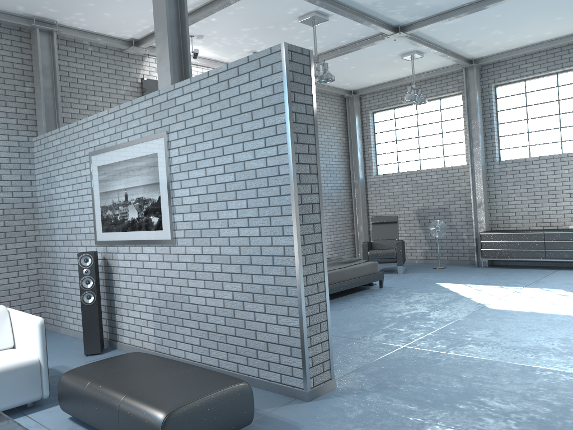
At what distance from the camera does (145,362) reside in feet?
11.3

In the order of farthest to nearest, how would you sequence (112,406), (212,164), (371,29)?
(371,29) → (212,164) → (112,406)

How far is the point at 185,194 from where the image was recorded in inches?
169

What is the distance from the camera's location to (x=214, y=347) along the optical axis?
163 inches

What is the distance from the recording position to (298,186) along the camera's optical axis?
3.48 metres

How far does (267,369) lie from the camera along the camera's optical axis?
3.72 m

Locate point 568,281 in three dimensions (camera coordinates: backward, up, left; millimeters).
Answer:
(-7406, -990, -4213)

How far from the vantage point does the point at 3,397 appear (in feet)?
11.4

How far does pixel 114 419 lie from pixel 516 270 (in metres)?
7.80

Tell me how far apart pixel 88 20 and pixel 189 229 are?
3928 mm

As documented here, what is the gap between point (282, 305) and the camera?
3.58 meters

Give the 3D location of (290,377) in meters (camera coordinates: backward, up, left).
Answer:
(-3.56, -1.17, -0.03)

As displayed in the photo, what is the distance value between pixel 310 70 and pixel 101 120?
266 cm

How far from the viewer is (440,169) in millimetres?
10399

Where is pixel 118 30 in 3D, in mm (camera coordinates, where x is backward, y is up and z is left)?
(-6930, 2575, 2340)

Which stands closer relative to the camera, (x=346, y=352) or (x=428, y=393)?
(x=428, y=393)

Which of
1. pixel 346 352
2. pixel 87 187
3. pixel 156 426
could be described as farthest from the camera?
pixel 87 187

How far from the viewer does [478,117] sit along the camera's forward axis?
9.52 metres

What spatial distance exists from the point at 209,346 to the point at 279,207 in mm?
1453

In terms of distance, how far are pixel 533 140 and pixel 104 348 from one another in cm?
823

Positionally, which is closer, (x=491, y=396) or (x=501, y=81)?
(x=491, y=396)

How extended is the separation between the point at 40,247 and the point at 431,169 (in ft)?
25.0
